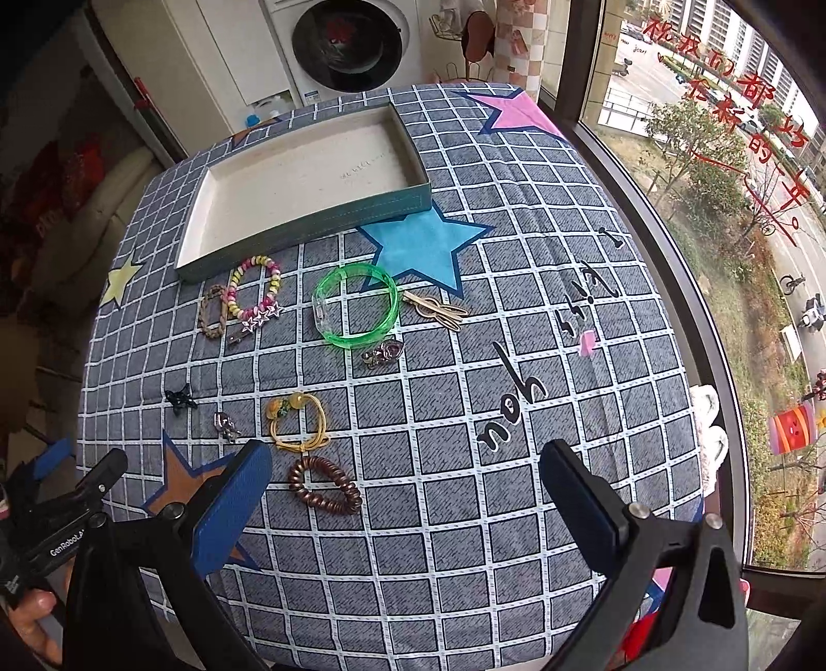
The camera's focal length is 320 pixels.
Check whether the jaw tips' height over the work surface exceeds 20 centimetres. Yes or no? no
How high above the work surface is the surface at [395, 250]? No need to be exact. It's 0 centimetres up.
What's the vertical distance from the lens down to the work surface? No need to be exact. It's 24 centimetres up.
